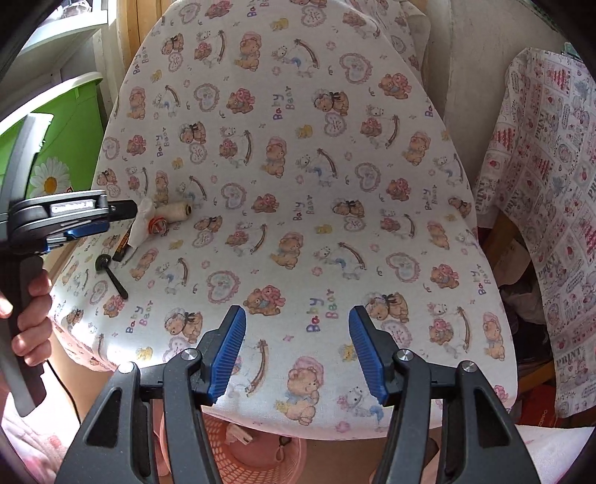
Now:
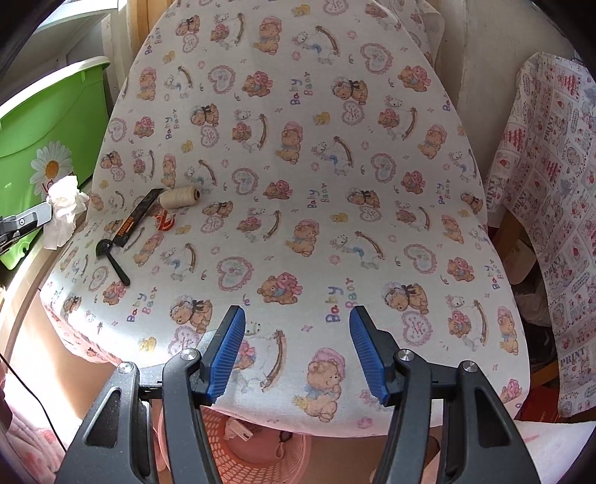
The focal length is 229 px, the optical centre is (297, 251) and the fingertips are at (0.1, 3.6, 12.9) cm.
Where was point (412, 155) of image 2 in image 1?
[396, 162]
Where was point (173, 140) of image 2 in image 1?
[164, 158]
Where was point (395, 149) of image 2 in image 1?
[379, 158]
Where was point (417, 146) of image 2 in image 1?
[400, 153]
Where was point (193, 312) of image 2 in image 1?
[185, 323]
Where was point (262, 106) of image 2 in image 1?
[246, 122]
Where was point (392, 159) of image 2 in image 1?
[376, 168]
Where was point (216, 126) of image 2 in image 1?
[203, 143]
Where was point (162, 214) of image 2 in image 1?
[156, 229]
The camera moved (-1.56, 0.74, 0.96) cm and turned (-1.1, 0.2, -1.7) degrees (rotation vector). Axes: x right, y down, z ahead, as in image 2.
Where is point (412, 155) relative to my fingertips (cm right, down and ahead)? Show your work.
In image 1: (396, 162)
Lens distortion: too large to triangulate
Estimated depth ~ 23.4 cm
Right of the camera ~ 13.9 cm
Down from the camera ~ -11.6 cm
From the fingertips = (right, down, depth) - fingertips = (13.9, -11.6, 23.4) - (0.1, 3.6, 12.9) = (13.8, -15.2, 10.5) cm
Is that point where the fingertips would close? no
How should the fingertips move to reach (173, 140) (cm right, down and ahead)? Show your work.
In image 1: (164, 158)
Lens distortion: too large to triangulate
Estimated depth ~ 24.2 cm
Right of the camera ~ -16.2 cm
Down from the camera ~ -14.4 cm
From the fingertips = (right, down, depth) - fingertips = (-16.2, -14.4, 24.2) - (0.1, 3.6, 12.9) = (-16.3, -18.0, 11.3) cm
Is that point where the fingertips would close? no
